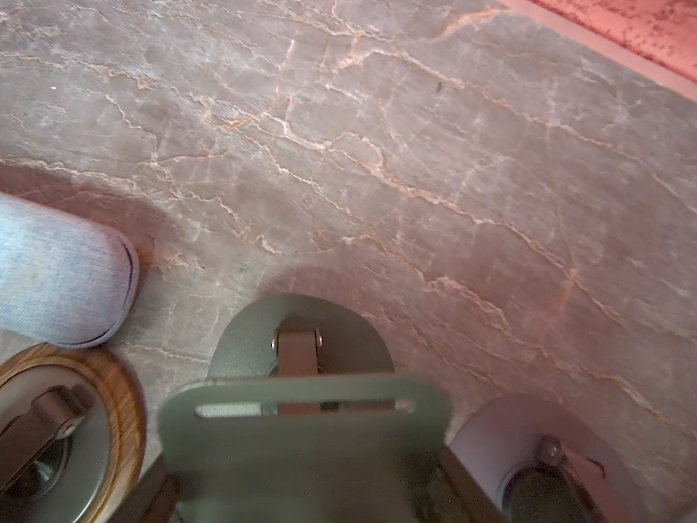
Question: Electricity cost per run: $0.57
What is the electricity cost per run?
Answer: The electricity cost per run is $0.57.

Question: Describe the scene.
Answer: A grey, marble-patterned surface with pale veins fills most of the view. Along the lower part are three round bases with hinged arms, one of them rimmed in wood, and a light blue-grey fabric-covered object sits at the left edge. A reddish-pink area shows in the top right corner.

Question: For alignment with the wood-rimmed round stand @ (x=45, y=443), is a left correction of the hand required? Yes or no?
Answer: yes

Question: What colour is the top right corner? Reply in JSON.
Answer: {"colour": "reddish-pink"}

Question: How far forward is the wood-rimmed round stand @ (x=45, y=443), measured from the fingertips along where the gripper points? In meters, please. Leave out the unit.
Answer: 0.034

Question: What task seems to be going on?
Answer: The camera seems to be positioned over some stands on a marble-patterned surface, but no clear action is visible.

